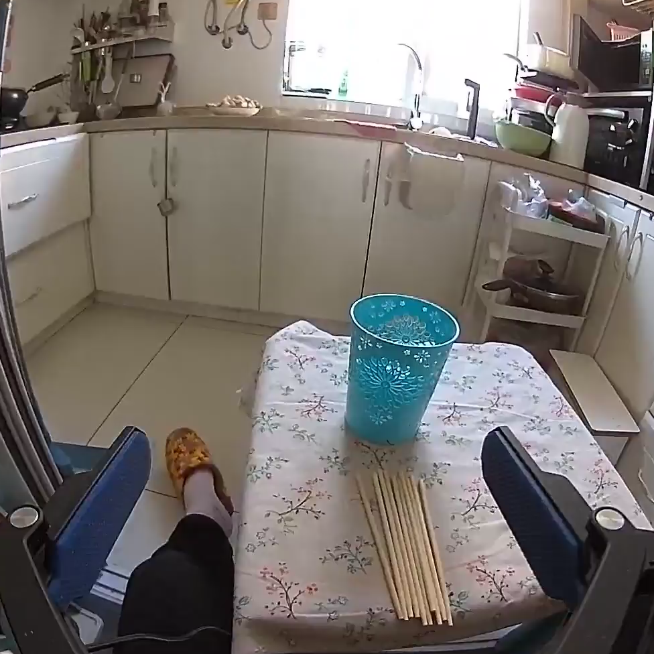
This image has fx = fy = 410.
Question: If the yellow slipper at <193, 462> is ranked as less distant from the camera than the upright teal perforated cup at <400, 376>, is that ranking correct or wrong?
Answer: wrong

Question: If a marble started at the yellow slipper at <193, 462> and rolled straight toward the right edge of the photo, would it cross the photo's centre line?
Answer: yes

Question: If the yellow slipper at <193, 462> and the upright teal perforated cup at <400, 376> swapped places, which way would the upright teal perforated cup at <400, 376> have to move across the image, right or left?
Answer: left

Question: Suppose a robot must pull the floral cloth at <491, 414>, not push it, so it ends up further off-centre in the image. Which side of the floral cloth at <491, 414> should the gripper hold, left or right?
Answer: right

